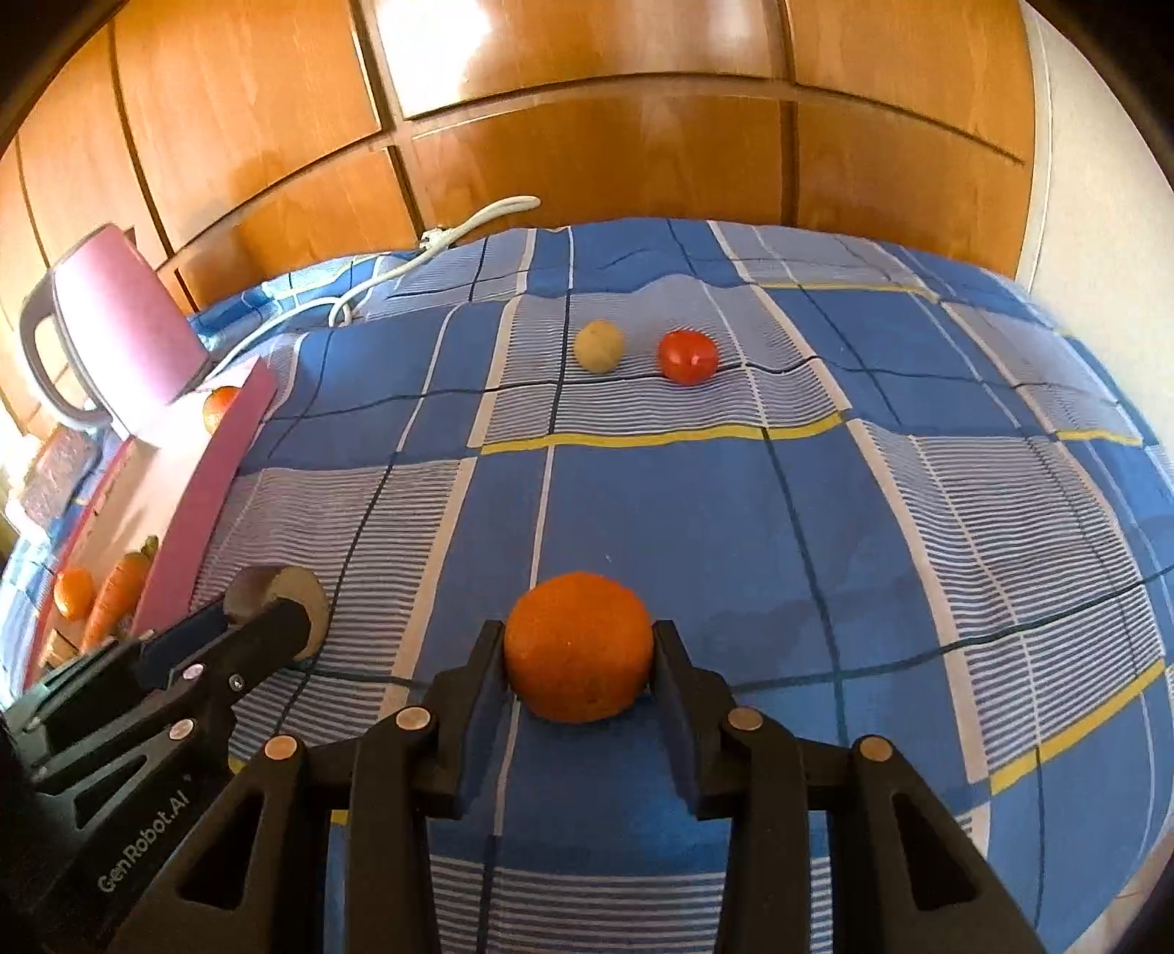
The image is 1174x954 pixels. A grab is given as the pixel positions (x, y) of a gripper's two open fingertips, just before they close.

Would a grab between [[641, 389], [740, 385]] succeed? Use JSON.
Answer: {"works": false, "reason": "slips"}

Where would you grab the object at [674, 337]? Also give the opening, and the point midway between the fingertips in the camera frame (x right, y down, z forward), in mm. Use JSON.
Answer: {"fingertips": [[641, 371], [735, 370]], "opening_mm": 47, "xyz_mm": [54, -69, 206]}

